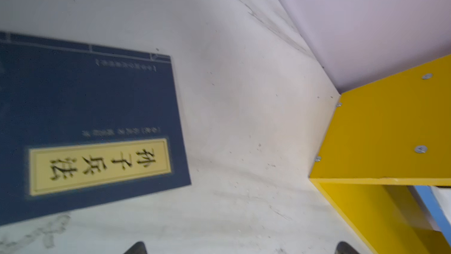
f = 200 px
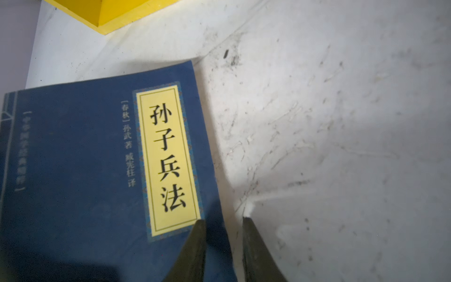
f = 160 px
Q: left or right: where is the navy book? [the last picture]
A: Left
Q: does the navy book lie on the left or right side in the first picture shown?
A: Left
